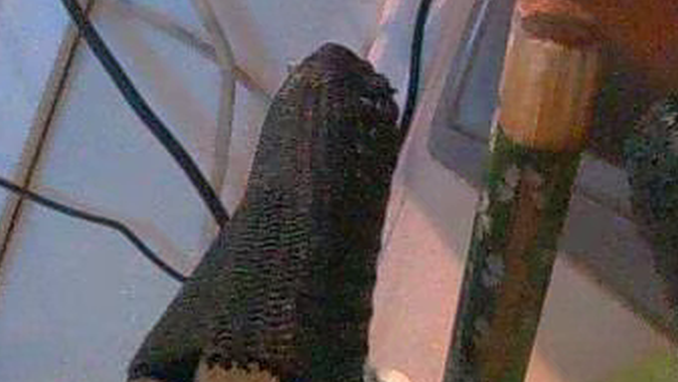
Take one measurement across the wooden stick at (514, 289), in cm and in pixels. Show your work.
Physical span ≈ 1.0 cm
Edge pixels: (464, 280), (543, 295)
Apparent span = sqrt((543 - 464)^2 + (295 - 280)^2) = 80 px
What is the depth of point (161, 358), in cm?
6.2
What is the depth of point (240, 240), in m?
0.070
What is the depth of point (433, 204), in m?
0.424
